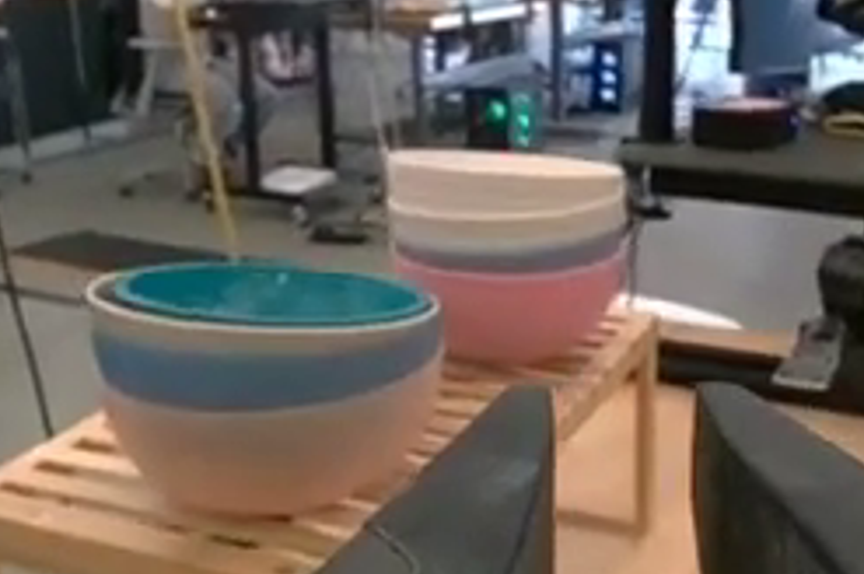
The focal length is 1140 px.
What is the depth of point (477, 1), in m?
5.308
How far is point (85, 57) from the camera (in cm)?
553.4
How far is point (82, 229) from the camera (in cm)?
467.4
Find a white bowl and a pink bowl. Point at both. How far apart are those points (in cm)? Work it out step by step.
White bowl: pixel (445, 180), depth ≈ 67.0 cm
Pink bowl: pixel (515, 316), depth ≈ 68.1 cm
Offset in the image plane ≈ 9.1 cm
Depth offset = 68.1 − 67.0 = 1.1 cm
Straight-line distance = √(offset in the image plane² + depth offset²) = √(9.1² + 1.1²) = 9.2 cm
